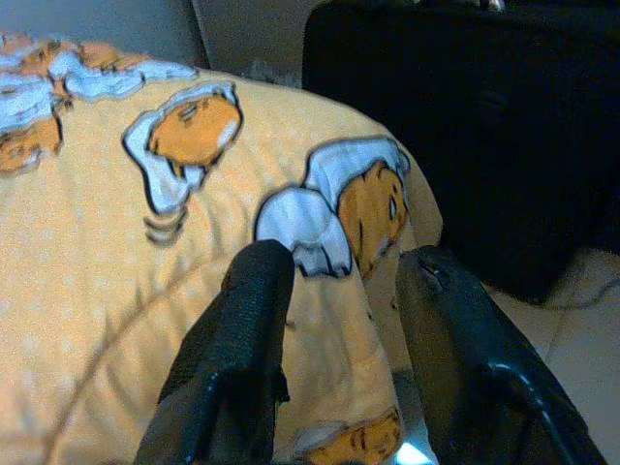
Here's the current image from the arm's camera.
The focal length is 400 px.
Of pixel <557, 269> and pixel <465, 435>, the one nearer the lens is pixel <465, 435>.
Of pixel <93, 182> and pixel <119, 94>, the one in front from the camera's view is pixel <93, 182>.
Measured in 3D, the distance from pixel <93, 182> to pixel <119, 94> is 22 cm.
